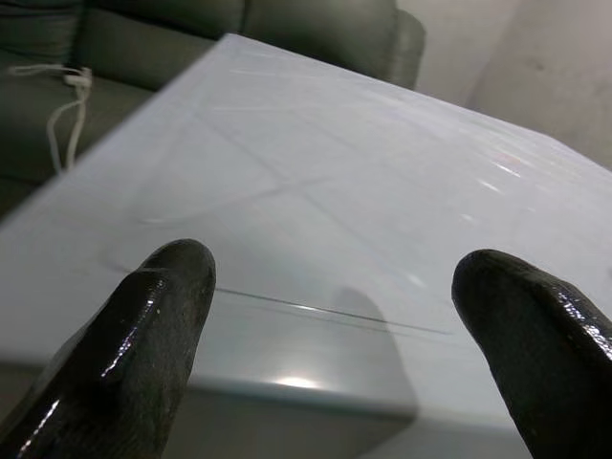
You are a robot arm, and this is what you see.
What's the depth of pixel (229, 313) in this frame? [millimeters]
about 121 mm

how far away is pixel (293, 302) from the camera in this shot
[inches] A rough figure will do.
about 5 in

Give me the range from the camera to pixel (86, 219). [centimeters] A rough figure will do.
about 14 cm

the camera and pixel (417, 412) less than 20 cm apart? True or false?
true

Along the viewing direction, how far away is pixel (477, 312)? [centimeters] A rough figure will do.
about 9 cm

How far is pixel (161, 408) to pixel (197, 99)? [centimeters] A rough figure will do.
about 28 cm

